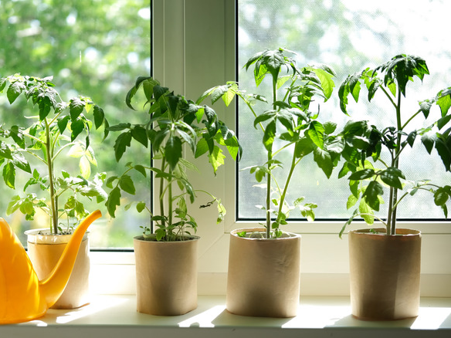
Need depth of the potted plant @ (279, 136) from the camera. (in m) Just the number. 1.24
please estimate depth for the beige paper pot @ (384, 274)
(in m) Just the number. 1.16
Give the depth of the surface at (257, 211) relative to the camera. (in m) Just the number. 1.37
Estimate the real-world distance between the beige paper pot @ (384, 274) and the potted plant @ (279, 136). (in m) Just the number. 0.25
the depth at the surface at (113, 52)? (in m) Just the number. 1.37
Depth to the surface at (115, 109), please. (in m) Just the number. 1.38
